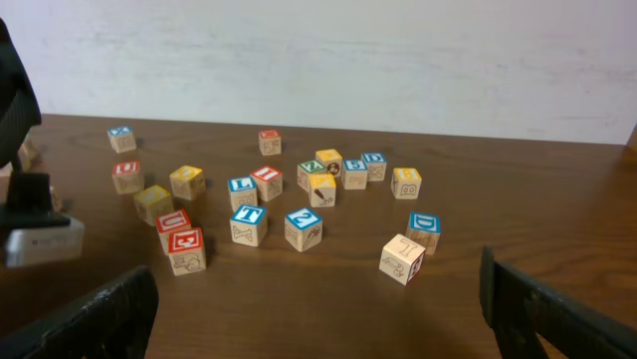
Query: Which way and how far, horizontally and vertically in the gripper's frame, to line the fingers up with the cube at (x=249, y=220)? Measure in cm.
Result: 6.9 cm to the left; 10.6 cm down
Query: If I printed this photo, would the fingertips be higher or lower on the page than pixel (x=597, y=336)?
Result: higher
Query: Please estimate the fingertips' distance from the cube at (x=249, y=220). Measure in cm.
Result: 24.7 cm
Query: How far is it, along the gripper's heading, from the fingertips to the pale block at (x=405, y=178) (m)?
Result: 0.309 m
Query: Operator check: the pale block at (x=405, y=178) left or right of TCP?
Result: right
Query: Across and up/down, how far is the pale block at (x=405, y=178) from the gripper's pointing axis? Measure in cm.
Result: 11.4 cm to the right; 10.2 cm down
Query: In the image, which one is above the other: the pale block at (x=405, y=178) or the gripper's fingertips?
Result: the pale block at (x=405, y=178)
